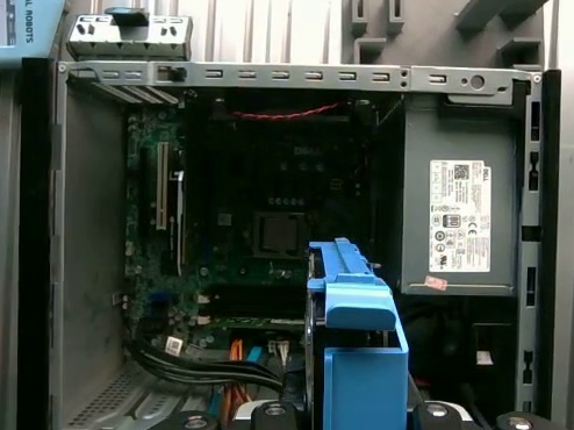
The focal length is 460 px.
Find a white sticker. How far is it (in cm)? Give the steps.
Location: (460, 183)
Endpoints: (459, 271), (461, 160)
Size in the image = sqrt((461 - 459)^2 + (271 - 160)^2) = 111 px
Actual size ≈ 7.7 cm
Distance from the camera = focal length * actual size / size in the image = 460 * 7.7 / 111 = 31.9 cm
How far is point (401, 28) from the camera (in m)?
0.460
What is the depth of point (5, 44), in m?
0.440
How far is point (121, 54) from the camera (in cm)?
34.4
